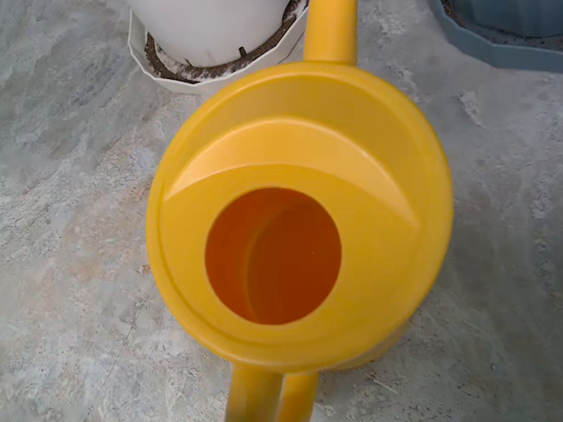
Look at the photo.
pixel (544,367) vs pixel (157,365) closest: Pixel (544,367).
pixel (447,407) depth (from camera): 202mm.
deeper of pixel (146,103) and pixel (436,121): Pixel (146,103).
camera range to pixel (192,72): 271mm.
pixel (544,367) / pixel (157,365) distance: 199mm.
pixel (416,420) distance from lens: 202mm.
